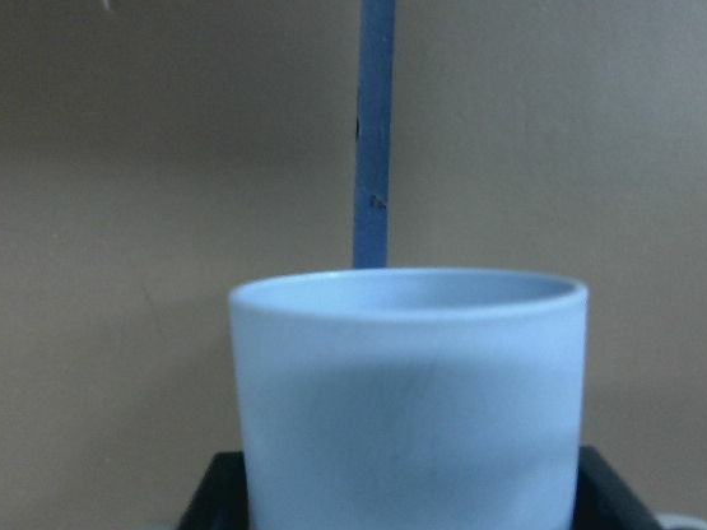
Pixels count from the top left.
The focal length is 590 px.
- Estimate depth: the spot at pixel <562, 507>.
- 4.7 in
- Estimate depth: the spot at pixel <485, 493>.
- 4.5 in
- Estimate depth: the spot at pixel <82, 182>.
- 6.3 in
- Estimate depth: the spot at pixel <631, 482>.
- 7.9 in
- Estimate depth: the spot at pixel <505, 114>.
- 7.2 in
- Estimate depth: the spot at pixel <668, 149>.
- 7.7 in
